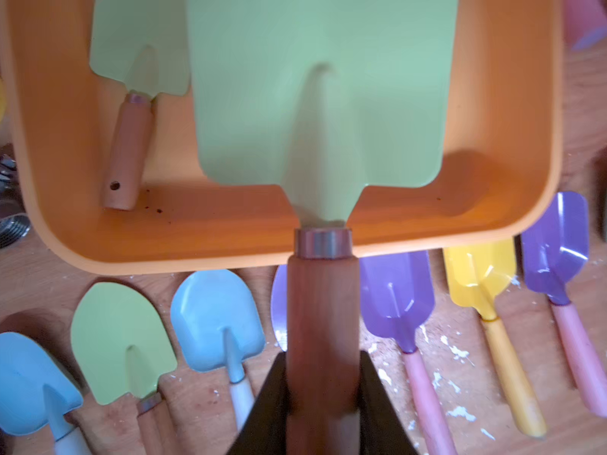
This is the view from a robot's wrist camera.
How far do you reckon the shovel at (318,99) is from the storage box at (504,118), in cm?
22.5 cm
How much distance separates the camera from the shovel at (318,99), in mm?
73 mm
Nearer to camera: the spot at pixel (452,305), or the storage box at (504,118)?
the storage box at (504,118)
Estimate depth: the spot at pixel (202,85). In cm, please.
7.7 cm
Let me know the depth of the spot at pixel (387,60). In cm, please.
7.4 cm
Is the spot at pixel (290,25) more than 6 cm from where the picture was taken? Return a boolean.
true
